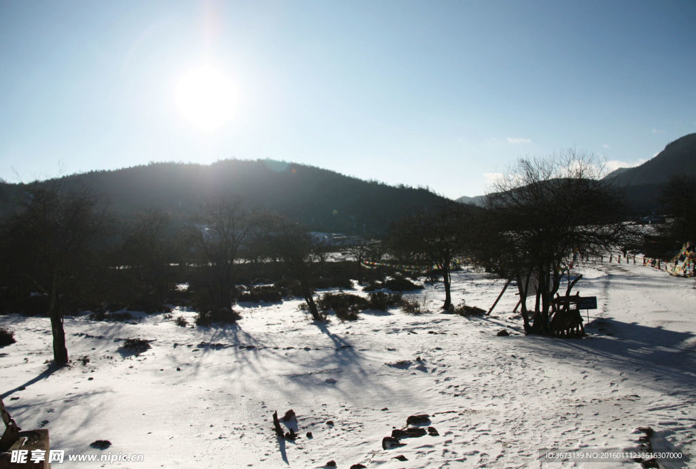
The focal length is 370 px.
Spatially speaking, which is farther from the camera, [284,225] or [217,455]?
[284,225]

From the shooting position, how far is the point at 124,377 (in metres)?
10.8

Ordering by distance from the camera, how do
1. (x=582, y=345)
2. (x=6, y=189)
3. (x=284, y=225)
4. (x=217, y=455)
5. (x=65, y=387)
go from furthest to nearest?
(x=6, y=189) → (x=284, y=225) → (x=582, y=345) → (x=65, y=387) → (x=217, y=455)

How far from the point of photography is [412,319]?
2022 centimetres

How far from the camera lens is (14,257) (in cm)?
1199

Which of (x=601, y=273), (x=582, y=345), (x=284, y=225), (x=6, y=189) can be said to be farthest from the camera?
(x=6, y=189)

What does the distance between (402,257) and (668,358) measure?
21.3 metres

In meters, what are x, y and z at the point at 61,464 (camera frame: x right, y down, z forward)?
(-4.34, 3.49, 5.60)

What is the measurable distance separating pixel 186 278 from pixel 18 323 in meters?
22.5

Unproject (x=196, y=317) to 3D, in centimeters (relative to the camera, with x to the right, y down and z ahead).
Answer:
(-940, 511, 2286)

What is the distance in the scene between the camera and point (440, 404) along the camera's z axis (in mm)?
7941

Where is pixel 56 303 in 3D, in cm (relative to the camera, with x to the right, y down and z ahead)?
(-1009, 239, 1279)

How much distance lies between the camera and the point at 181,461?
227 inches

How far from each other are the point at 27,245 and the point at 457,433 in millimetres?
13892

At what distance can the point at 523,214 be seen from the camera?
44.8 ft

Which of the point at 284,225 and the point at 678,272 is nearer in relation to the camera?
the point at 284,225

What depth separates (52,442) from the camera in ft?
21.4

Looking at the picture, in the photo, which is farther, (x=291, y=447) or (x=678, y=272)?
(x=678, y=272)

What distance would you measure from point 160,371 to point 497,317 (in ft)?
55.6

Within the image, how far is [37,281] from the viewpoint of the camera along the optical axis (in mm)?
12562

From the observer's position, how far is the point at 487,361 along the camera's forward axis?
11.0m

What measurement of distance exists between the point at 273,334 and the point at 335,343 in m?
4.19

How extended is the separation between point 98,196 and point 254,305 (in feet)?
57.3
